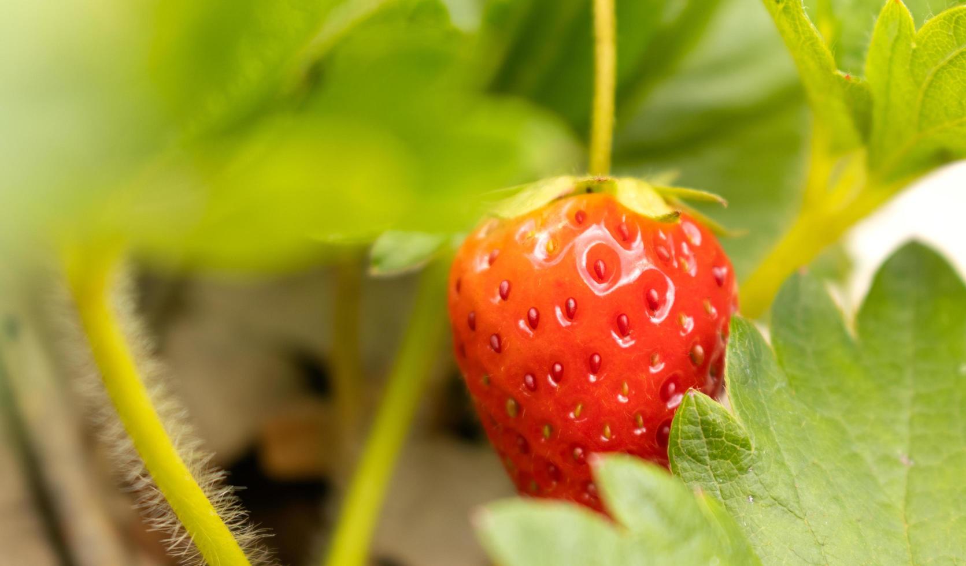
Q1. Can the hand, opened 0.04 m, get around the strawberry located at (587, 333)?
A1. yes

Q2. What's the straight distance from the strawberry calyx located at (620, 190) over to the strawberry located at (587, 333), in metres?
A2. about 0.015 m

